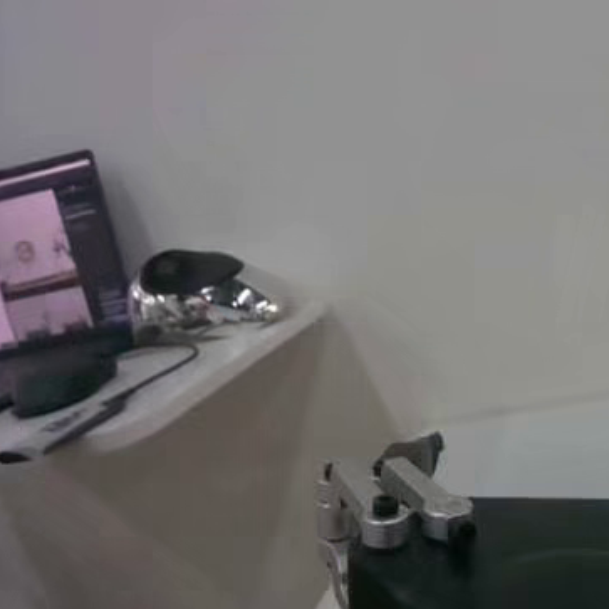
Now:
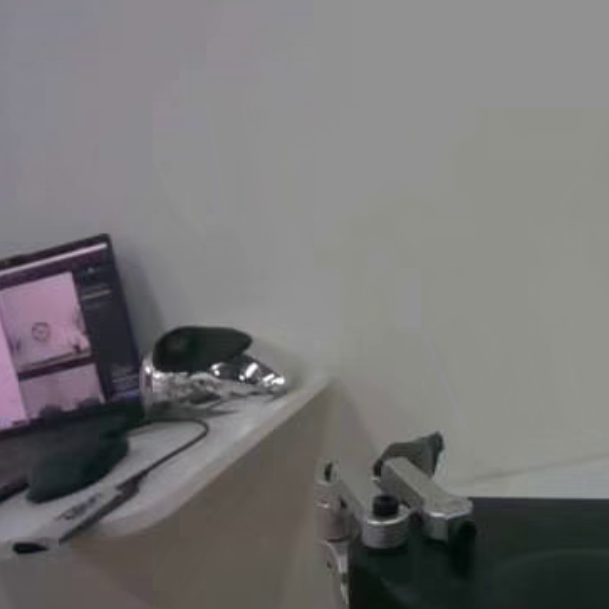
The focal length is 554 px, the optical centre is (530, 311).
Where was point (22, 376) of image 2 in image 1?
[8, 297]
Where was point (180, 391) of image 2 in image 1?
[170, 316]
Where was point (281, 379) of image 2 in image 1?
[273, 307]
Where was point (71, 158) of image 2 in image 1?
[47, 66]
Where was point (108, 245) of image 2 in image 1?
[90, 162]
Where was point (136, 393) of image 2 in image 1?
[125, 317]
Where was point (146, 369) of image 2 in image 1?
[134, 294]
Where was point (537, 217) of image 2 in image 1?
[543, 144]
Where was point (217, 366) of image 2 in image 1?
[207, 290]
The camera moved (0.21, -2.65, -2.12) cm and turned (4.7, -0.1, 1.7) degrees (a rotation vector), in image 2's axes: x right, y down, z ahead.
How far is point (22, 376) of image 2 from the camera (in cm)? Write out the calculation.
Match in image 1: (8, 297)
Lens distortion: too large to triangulate
Depth: about 74.6 cm
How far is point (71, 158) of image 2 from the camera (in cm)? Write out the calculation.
Match in image 1: (47, 66)
Lens distortion: too large to triangulate
Depth: about 72.4 cm
